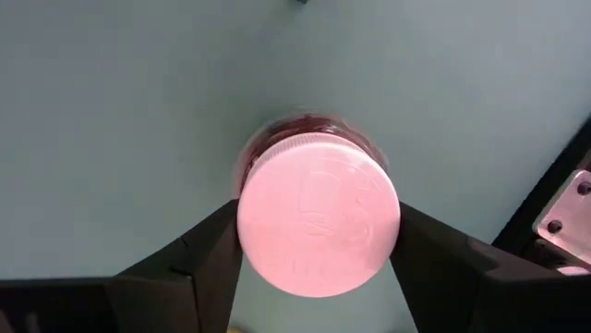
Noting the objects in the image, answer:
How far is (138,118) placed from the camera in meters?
0.19

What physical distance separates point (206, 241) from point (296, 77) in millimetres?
142

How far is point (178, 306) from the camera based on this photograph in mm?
55

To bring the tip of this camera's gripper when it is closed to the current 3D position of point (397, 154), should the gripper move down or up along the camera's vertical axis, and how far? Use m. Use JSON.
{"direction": "up", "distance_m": 0.025}

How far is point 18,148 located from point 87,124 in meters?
0.05

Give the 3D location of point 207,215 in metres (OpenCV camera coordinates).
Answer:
(-0.061, 0.035, 0.210)

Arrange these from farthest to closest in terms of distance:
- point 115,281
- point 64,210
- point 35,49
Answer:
1. point 64,210
2. point 35,49
3. point 115,281

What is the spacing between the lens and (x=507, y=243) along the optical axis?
215 millimetres

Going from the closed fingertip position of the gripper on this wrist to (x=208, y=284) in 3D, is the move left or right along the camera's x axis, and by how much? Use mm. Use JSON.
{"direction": "left", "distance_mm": 30}

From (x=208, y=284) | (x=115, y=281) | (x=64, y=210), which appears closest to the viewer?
(x=115, y=281)

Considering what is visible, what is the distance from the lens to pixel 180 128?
0.20 metres

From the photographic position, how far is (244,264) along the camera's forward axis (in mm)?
220

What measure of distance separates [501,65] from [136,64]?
0.23m

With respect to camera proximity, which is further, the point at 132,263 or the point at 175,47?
the point at 132,263

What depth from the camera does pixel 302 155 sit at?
3.33 inches

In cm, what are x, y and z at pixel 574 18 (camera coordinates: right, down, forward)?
(17.7, -9.1, 18.8)

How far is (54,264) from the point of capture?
215mm

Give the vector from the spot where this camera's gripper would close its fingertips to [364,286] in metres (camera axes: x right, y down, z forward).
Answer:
(0.043, 0.074, 0.117)

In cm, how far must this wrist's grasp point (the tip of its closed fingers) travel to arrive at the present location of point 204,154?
11.8

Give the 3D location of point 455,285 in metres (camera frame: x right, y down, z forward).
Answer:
(0.038, 0.028, 0.069)

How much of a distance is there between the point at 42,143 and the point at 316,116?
0.18m

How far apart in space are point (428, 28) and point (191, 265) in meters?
0.20

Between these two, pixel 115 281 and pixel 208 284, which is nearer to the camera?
pixel 115 281

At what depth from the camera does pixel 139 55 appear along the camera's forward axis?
185 mm

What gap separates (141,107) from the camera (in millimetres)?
192

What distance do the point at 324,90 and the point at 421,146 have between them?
7.7 centimetres

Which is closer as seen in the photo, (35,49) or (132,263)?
(35,49)
